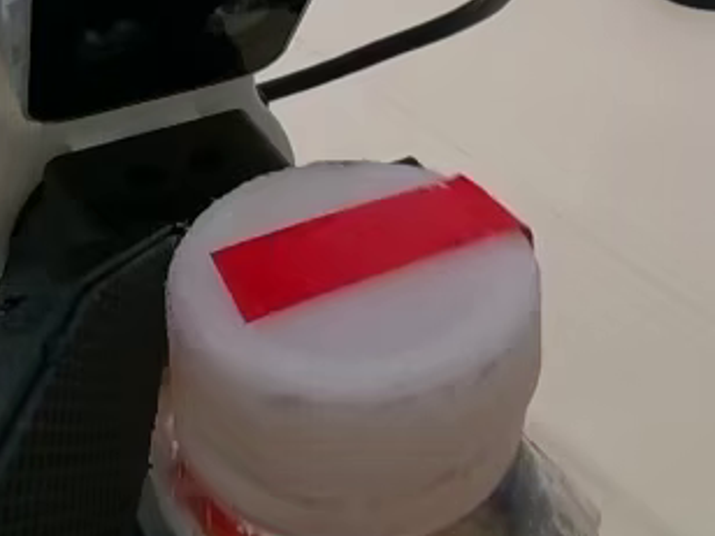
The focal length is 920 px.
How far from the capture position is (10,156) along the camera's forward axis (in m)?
0.148

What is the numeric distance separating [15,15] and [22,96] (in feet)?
0.064

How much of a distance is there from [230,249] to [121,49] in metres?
0.037

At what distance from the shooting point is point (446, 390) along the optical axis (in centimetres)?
9.0

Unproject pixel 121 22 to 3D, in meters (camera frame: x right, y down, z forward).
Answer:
(-0.029, -0.031, 0.112)

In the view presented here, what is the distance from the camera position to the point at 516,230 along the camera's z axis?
10.3 cm

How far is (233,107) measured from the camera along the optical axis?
0.156m

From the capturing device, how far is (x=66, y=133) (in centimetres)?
14.5

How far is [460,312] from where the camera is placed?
94mm

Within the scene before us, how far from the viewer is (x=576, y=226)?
40.5 cm

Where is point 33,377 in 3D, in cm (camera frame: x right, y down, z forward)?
(-2.4, 0.8, 7.1)

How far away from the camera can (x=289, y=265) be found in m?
0.098

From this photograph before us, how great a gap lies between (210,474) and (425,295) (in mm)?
30

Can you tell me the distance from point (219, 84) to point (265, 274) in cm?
6.0

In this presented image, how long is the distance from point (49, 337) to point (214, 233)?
30 mm

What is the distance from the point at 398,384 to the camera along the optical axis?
8.9 centimetres

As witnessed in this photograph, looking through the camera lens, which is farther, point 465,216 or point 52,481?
point 465,216

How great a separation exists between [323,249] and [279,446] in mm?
21

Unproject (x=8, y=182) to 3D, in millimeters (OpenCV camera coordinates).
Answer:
(-57, -14, 151)
